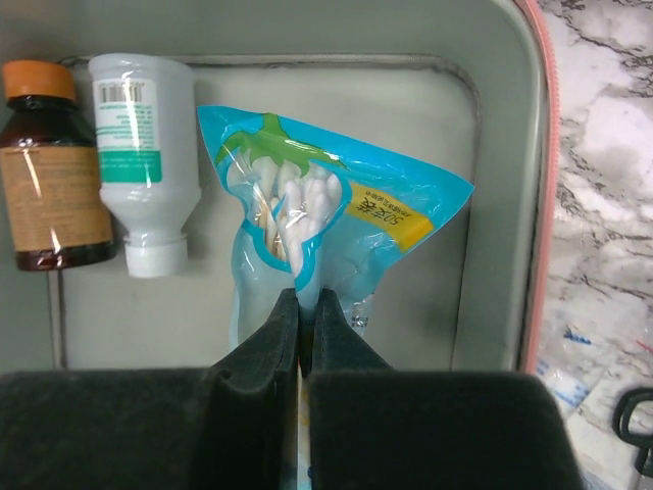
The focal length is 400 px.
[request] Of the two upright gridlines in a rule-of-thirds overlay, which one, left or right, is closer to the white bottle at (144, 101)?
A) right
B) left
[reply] B) left
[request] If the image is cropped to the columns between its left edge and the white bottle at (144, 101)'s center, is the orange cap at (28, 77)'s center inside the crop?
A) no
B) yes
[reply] B) yes
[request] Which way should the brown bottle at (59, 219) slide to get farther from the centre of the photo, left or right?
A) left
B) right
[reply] A) left
